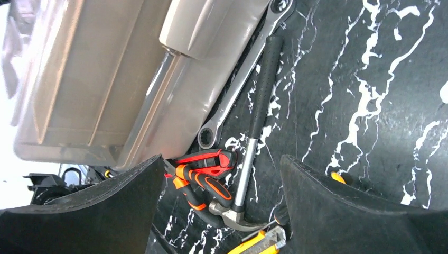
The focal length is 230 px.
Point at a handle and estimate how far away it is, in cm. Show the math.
Position in the image: (274, 41)
Edges: (254, 138), (275, 36)
Span in pixels = √((275 − 254)² + (138 − 36)²) = 104 px
True span ≈ 12.9 cm
Depth = focal length × true span / span in pixels = 230 × 12.9 / 104 = 28.5 cm
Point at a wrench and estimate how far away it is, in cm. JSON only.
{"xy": [209, 135], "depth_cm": 34.4}
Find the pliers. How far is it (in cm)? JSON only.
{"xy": [184, 174], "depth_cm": 32.7}
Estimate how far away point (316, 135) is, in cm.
24.9
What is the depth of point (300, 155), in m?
0.258
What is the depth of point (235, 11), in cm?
26.0
